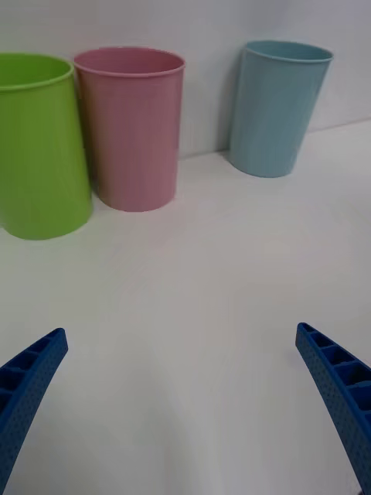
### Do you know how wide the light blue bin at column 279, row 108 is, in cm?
Looks like 15.5 cm.

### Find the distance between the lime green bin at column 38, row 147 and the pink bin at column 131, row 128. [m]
That's roughly 0.129 m.

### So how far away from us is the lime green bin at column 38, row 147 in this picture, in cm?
Depth: 38.3 cm.

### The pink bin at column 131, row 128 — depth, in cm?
Somewhere near 43.6 cm.

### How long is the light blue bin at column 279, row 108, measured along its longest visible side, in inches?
Roughly 10.7 in at its longest.

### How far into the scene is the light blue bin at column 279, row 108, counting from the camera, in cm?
That's 55.2 cm.

